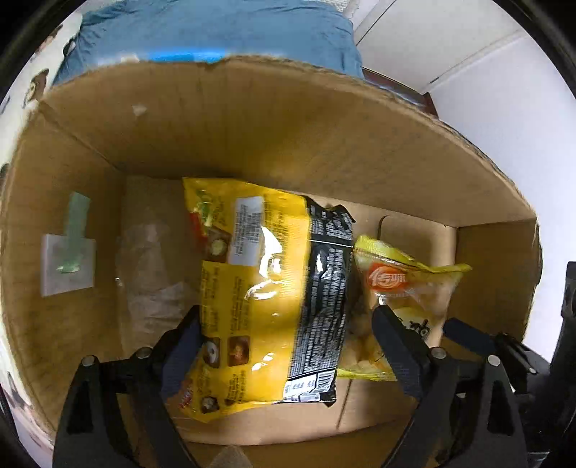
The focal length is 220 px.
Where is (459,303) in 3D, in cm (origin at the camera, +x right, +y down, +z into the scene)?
(18.8, 6.5, 18.6)

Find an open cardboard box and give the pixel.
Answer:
(288,119)

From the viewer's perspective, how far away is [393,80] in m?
1.279

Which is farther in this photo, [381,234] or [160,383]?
[381,234]

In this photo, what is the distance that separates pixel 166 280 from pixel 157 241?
2.6cm

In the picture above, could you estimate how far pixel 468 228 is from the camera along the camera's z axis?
0.596ft

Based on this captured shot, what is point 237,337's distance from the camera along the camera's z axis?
4.19 inches

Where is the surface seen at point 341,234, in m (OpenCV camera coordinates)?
(0.031, -0.006, 0.131)

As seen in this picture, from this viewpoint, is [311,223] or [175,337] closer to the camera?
[175,337]

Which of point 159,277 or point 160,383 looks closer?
point 160,383

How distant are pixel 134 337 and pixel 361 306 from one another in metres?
0.166

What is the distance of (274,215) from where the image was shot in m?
0.113

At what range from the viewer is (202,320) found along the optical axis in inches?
3.91

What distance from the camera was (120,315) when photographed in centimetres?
11.9

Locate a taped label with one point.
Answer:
(68, 262)

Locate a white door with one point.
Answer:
[432, 36]

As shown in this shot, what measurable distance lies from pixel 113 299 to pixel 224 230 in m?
0.101

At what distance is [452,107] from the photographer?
3.837 ft

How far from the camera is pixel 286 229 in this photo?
0.374 ft
